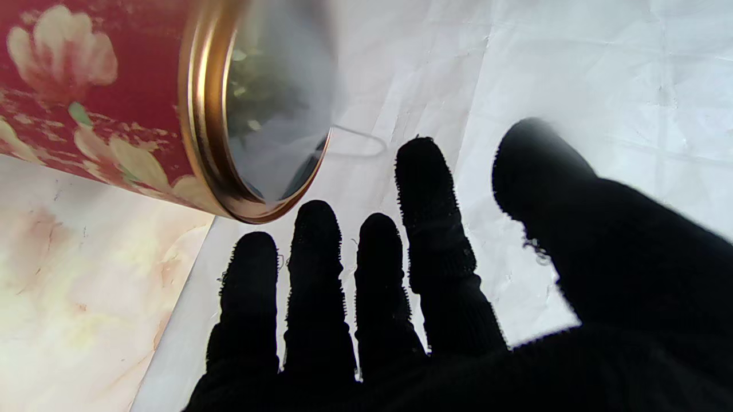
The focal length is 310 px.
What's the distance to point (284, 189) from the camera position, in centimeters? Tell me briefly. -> From where the picture was taken, point (284, 189) is about 12.7cm away.
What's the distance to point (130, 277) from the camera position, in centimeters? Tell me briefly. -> From where the picture was taken, point (130, 277) is about 26.9cm away.
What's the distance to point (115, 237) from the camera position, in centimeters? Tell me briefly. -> From where the picture was taken, point (115, 237) is about 24.9cm away.
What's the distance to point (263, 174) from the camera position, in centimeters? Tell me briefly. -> From where the picture was taken, point (263, 174) is about 11.0cm away.
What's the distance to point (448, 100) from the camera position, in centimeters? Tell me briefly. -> From where the picture was taken, point (448, 100) is about 36.0cm away.
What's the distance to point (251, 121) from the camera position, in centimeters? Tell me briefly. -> From where the picture was taken, point (251, 121) is about 9.6cm away.
